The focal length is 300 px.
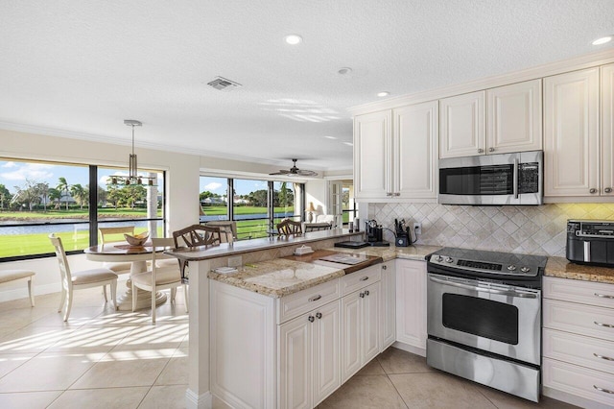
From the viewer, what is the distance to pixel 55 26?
1.86 m

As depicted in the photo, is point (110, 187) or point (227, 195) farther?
point (227, 195)

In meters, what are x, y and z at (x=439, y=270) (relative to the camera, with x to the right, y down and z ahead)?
(1.11, 0.55, 2.51)

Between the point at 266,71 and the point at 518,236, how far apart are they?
2.72m

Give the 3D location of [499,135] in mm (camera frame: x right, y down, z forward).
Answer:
(1667, -594, 2607)

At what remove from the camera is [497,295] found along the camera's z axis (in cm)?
223

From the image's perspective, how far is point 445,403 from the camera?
7.02ft

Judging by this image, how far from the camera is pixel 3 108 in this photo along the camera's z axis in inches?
138

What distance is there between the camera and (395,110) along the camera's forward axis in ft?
10.5

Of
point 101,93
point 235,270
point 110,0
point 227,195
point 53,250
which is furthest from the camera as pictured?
point 227,195

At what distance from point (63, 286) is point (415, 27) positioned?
462 centimetres

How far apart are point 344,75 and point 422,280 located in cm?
193

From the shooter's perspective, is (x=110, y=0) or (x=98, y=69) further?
(x=98, y=69)

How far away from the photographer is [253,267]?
2234 mm

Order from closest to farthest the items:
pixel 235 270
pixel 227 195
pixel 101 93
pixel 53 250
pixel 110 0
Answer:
pixel 110 0, pixel 235 270, pixel 101 93, pixel 53 250, pixel 227 195

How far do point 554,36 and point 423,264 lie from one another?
6.18 feet

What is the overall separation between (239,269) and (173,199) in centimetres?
441

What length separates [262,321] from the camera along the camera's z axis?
5.79ft

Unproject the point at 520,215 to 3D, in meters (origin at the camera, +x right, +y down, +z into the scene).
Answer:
(1.98, 0.10, 2.80)

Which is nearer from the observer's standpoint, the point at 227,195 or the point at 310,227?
the point at 310,227

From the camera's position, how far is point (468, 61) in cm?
235

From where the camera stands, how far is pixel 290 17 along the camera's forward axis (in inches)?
69.7

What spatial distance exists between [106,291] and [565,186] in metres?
5.39
